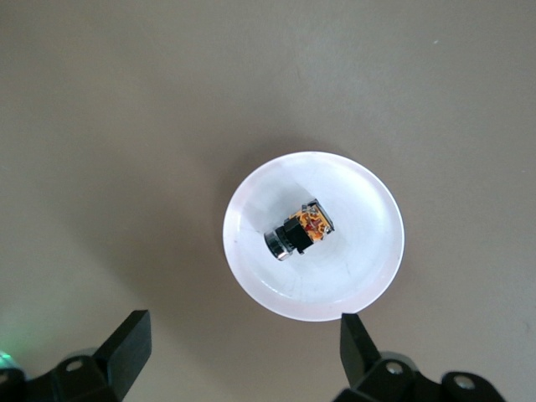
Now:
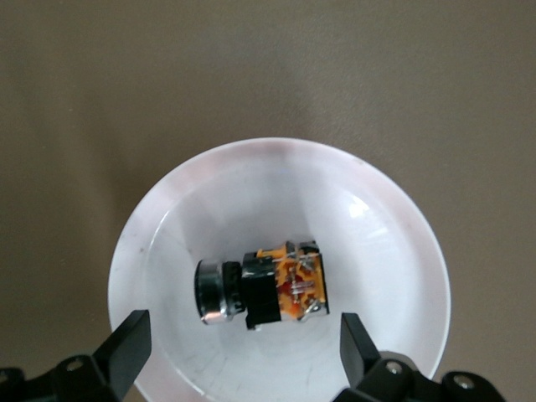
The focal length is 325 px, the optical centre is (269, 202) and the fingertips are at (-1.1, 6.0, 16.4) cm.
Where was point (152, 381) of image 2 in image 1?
[275, 305]
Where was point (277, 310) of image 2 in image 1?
[309, 239]
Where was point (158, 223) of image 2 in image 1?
[237, 225]
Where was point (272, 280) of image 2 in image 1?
[300, 226]
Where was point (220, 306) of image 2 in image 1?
[283, 249]
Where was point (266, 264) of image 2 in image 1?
[294, 220]
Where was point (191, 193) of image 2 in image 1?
[245, 203]
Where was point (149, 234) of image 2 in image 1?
[235, 232]
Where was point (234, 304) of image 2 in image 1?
[288, 245]
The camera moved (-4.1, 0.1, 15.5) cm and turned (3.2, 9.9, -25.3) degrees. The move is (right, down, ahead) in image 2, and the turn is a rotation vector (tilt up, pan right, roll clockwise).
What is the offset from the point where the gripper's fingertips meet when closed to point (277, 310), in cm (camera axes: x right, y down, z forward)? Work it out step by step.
Same point in image 1: (309, 239)
Lens distortion: small
Corrected for the turn = (309, 239) rotated by (-3.2, -9.9, 25.3) degrees = (231, 258)
Shift in y = 258 − 310 = -52 px
Pixels from centre = 258 − 202 = 56 px
Depth = (focal length × move down − pixels from centre × move ahead) ÷ shift = (325 × 0.1 − 56 × 15.5) ÷ (-52) = (32.5 − 868) ÷ (-52) = -835.5 ÷ (-52) = 16.1 cm
Right of the camera = (x − centre x) × depth ÷ focal length = (277 − 269) × 16.1 ÷ 325 = 0.4 cm
Down from the camera = (y − centre y) × depth ÷ focal length = (310 − 202) × 16.1 ÷ 325 = 5.4 cm
Offset = (right, down, depth) − fingertips = (0.4, 5.4, 16.1) − (-1.1, 6.0, 16.4) = (1.5, -0.6, -0.3) cm
Would the fingertips close on that exact spot? yes
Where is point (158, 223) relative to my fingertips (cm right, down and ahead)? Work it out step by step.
Same point in image 1: (237, 225)
Lens distortion: small, but the parallax is too slight for a reliable depth
Depth ≈ 18.3 cm
Right of the camera = (x − centre x) × depth ÷ focal length = (158 − 269) × 18.3 ÷ 325 = -6.3 cm
Down from the camera = (y − centre y) × depth ÷ focal length = (223 − 202) × 18.3 ÷ 325 = 1.2 cm
Offset = (right, down, depth) − fingertips = (-6.3, 1.2, 18.3) − (-1.1, 6.0, 16.4) = (-5.2, -4.8, 1.9) cm
Would the fingertips close on that exact spot? no
